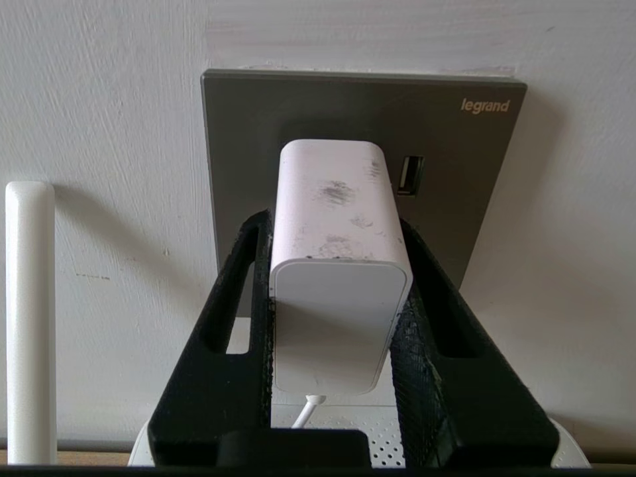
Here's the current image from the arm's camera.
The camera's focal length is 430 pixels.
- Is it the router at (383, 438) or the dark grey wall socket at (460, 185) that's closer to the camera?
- the dark grey wall socket
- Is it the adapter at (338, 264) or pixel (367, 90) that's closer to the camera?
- the adapter at (338, 264)
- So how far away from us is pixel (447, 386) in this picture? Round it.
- 8 cm
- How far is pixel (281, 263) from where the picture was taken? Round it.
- 9 cm
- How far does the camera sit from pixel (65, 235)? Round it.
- 15 cm
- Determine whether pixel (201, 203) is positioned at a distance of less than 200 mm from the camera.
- yes
